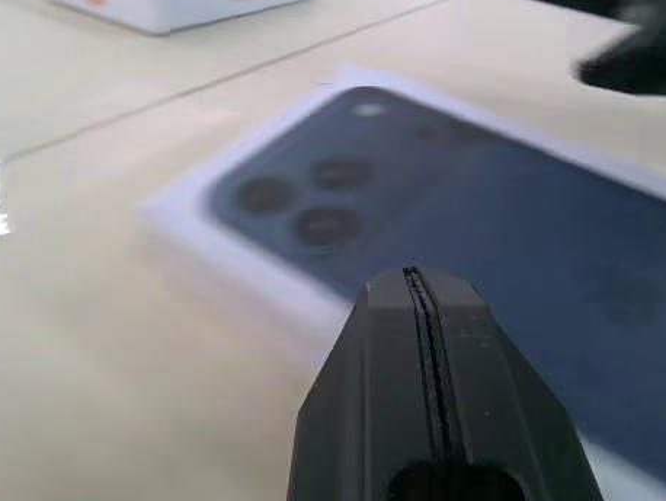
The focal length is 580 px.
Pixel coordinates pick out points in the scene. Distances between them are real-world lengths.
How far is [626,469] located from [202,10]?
37.6 centimetres

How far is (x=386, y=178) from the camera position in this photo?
153 mm

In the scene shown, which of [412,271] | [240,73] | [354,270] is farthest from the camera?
[240,73]

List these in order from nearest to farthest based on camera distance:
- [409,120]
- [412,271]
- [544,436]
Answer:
[544,436] < [412,271] < [409,120]

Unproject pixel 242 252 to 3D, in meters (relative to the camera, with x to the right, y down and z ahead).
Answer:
(-0.021, 0.000, 0.135)

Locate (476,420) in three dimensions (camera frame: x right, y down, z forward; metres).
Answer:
(0.015, 0.018, 0.061)

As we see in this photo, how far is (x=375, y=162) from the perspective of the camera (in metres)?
0.158

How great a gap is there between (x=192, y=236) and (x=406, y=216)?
52 millimetres

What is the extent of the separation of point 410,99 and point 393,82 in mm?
13

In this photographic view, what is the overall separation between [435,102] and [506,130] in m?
0.026

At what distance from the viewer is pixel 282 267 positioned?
131mm

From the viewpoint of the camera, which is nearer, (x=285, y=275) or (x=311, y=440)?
(x=311, y=440)

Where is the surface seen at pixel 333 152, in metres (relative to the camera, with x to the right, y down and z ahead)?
(0.000, -0.028, 0.161)

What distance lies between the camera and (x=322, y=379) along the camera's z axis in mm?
74

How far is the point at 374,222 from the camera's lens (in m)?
0.139

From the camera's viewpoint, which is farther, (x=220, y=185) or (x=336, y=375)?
(x=220, y=185)

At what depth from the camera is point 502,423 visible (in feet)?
0.199

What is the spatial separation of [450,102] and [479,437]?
0.143 m

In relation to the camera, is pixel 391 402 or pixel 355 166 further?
pixel 355 166

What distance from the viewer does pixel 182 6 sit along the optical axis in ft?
1.207

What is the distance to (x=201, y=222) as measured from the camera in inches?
5.62

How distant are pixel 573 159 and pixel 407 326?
0.356 ft

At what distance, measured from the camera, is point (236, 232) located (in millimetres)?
139
